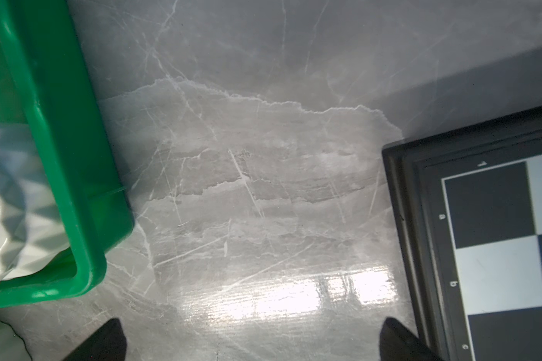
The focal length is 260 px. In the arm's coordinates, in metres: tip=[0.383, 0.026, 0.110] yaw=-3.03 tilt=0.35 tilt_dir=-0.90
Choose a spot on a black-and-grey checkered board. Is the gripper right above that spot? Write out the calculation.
Black-and-grey checkered board: pixel (540, 212)
Spot straight below the gripper: (279, 236)
Offset right in the image ≈ 0.128 m
Offset up in the image ≈ 0.034 m
Image right, in the arm's axes = (cos(yaw), sin(yaw)) = (cos(-3.03), sin(-3.03)) = (-0.994, -0.111)
Image up, in the arm's axes = (-sin(yaw), cos(yaw)) = (0.111, -0.994)
Move = offset right × image right + offset up × image up = 0.128 × (-0.994, -0.111) + 0.034 × (0.111, -0.994) = (-0.123, -0.048) m
New position = tip + move = (0.383, 0.026) + (-0.123, -0.048) = (0.260, -0.022) m
Distance to move = √((-0.123)² + (-0.048)²) = 0.132 m
Lined up (within 0.02 m)? 0.132 ≥ 0.02, so no
